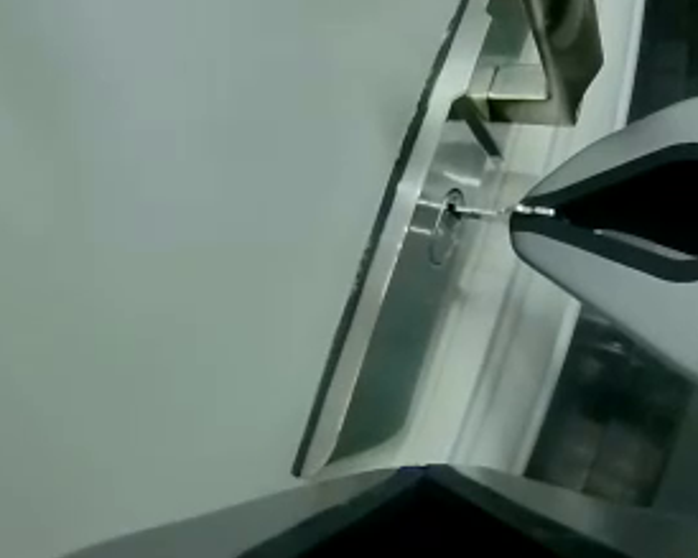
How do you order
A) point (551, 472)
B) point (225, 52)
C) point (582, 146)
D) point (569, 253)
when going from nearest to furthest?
point (225, 52), point (569, 253), point (582, 146), point (551, 472)

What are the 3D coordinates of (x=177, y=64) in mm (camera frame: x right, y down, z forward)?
(-45, -53, 89)

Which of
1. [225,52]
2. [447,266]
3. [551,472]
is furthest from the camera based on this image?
[551,472]

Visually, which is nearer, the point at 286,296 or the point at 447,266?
the point at 286,296

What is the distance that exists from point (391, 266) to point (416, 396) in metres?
0.09

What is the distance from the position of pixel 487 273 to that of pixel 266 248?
0.452ft

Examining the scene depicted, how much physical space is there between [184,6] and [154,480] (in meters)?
0.13

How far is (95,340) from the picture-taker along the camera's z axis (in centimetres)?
9.1

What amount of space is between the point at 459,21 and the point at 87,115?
0.17 meters

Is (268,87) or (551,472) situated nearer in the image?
(268,87)

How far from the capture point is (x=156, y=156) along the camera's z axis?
0.09 metres

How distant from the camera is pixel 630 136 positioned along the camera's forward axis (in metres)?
0.11

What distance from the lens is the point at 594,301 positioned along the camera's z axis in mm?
110

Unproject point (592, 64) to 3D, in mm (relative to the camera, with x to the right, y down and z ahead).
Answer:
(93, -87, 122)

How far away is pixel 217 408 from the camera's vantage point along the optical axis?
123mm

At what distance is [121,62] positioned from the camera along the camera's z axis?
7.9 cm

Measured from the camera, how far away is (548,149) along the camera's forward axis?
21.3 centimetres

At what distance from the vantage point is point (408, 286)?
0.549 ft

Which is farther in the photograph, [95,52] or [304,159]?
[304,159]

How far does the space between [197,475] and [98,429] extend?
0.132ft

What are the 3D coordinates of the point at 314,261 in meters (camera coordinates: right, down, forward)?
(-0.013, -0.006, 0.140)

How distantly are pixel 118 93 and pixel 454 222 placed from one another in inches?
5.78

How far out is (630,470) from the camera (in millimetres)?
435
